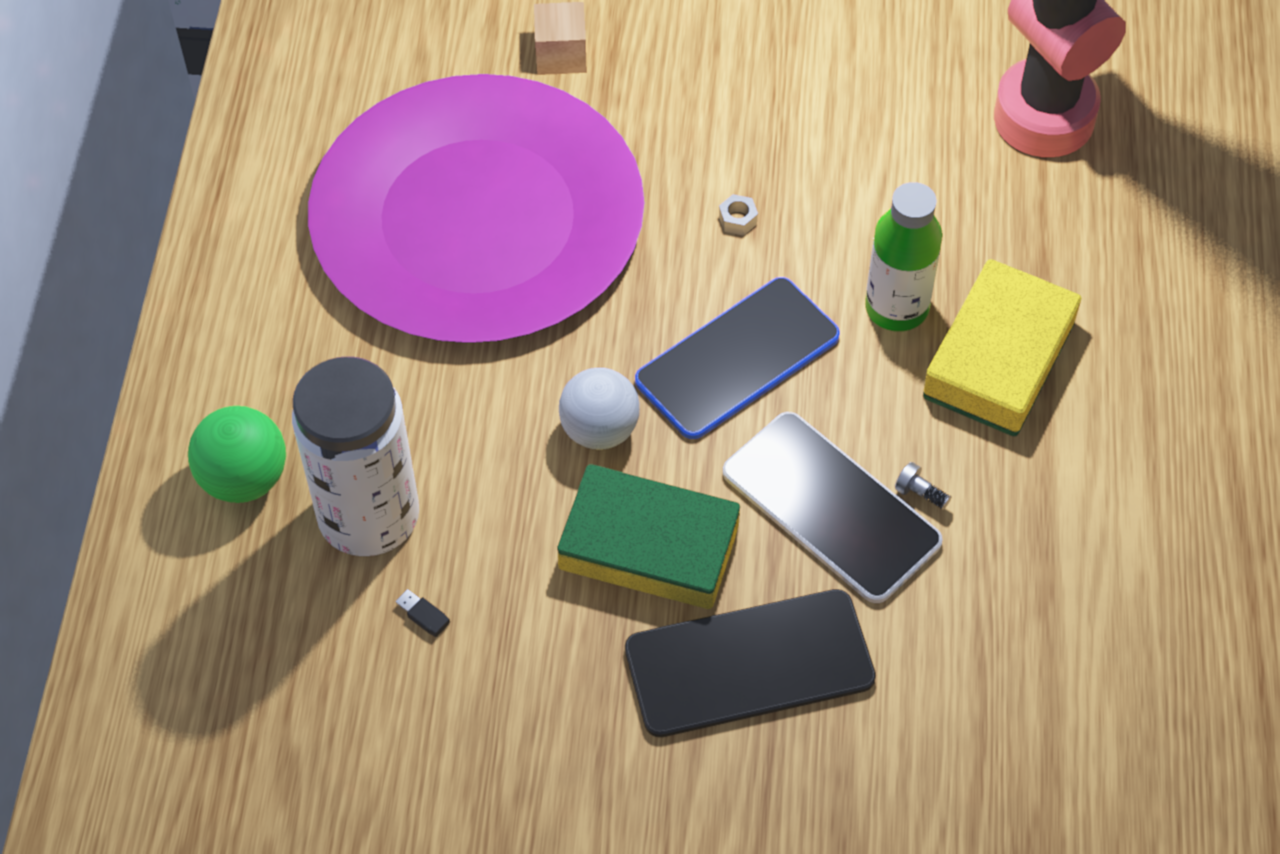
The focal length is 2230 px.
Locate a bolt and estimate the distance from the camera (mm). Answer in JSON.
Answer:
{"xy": [920, 486], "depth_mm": 1532}

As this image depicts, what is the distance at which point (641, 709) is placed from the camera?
1455 mm

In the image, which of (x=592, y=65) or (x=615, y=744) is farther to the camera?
(x=592, y=65)

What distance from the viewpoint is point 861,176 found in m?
1.695

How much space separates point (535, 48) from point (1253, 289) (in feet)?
1.914

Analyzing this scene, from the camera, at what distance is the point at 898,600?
1504 mm

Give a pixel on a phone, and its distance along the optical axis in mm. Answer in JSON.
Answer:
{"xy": [832, 507], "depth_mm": 1533}

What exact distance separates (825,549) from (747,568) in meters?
0.055

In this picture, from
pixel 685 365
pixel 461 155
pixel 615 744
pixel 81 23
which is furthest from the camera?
pixel 81 23

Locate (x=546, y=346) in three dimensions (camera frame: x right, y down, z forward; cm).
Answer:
(-6.8, -5.8, 161.4)

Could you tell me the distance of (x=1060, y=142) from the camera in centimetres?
168.5

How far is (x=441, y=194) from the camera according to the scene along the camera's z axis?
5.519 ft

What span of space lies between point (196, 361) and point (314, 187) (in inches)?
6.45

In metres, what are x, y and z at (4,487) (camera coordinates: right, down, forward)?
(-0.527, 0.050, 1.848)

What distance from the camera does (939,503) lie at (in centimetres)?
152.9

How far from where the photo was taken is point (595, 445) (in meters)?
1.540

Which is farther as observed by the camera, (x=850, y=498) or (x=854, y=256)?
(x=854, y=256)

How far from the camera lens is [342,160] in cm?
168.5

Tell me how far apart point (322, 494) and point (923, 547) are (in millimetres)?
407
